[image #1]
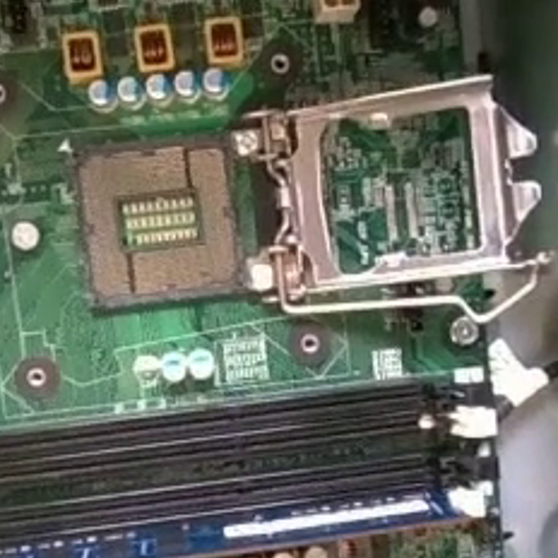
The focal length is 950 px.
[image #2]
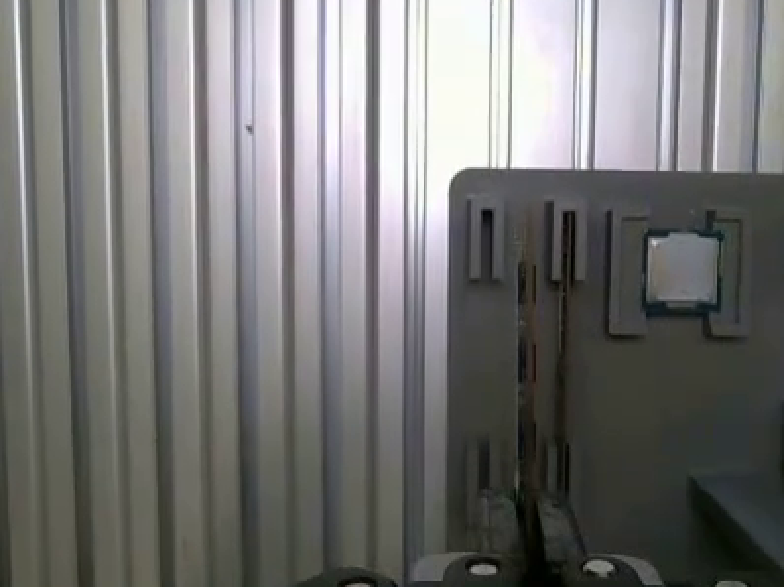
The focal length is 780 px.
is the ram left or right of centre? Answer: right
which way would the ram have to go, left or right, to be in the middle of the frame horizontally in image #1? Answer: right
